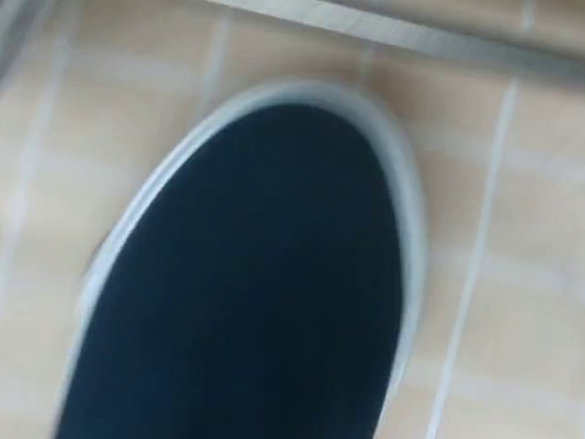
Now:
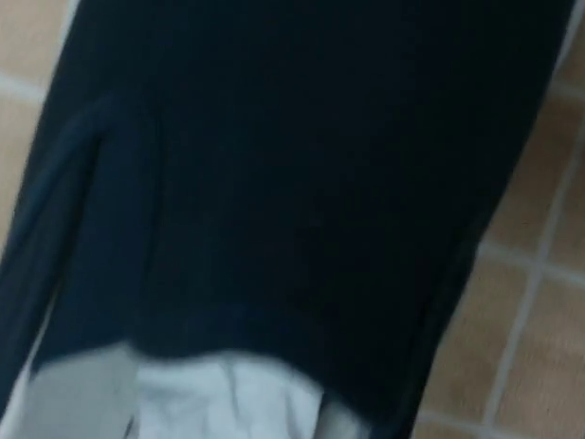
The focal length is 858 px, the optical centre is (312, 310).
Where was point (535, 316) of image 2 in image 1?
out of view
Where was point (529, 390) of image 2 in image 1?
out of view
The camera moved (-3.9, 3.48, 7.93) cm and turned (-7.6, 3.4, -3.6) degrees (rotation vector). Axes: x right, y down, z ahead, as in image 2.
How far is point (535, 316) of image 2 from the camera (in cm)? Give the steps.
Same point in image 1: out of view, so can't triangulate
Depth ≈ 20.0 cm
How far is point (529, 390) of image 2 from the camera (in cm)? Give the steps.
Same point in image 1: out of view, so can't triangulate
Depth ≈ 20.0 cm
